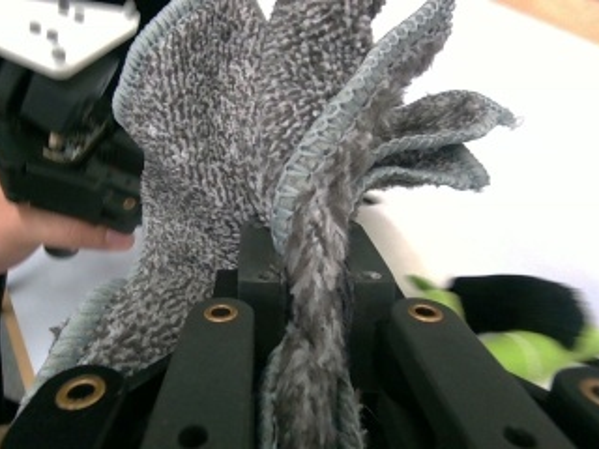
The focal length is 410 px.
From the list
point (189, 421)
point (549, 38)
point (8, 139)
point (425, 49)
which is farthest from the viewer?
point (549, 38)

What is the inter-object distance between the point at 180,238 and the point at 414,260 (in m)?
0.203

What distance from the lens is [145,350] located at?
89mm

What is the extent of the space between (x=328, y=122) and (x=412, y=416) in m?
0.058

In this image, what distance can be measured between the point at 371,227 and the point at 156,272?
21.5 centimetres

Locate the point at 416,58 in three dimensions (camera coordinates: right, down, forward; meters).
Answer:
(0.026, -0.037, 0.094)

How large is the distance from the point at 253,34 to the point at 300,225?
5.9cm

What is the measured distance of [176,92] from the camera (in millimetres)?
112

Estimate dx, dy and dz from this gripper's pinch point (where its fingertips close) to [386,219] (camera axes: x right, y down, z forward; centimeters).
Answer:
(6.4, -1.0, 19.2)

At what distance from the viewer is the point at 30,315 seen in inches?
13.17

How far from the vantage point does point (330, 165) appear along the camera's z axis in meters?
0.086

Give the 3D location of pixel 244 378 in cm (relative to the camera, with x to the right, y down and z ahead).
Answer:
(-0.8, 2.2, 5.6)

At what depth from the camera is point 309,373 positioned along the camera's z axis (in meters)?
0.072

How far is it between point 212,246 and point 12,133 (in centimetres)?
14.8

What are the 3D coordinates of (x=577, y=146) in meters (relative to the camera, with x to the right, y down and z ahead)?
(0.193, -0.054, 0.300)

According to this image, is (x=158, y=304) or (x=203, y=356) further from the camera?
(x=158, y=304)

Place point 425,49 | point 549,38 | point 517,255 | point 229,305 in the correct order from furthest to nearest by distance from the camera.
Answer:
1. point 549,38
2. point 517,255
3. point 425,49
4. point 229,305

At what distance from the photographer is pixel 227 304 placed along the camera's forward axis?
73 millimetres

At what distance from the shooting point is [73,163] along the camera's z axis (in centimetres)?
20.6

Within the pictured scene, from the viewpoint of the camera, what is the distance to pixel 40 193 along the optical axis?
207mm

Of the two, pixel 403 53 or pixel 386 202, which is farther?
pixel 386 202

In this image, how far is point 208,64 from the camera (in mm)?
111

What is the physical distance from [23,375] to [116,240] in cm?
16.9

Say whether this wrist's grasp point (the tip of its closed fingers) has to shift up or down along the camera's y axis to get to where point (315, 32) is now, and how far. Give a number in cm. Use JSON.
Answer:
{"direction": "up", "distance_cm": 5.2}

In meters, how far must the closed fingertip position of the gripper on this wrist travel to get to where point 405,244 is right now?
0.195

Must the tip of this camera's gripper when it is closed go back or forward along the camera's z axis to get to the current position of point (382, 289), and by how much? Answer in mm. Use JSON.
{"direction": "back", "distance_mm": 35}

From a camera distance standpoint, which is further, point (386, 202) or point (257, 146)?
point (386, 202)
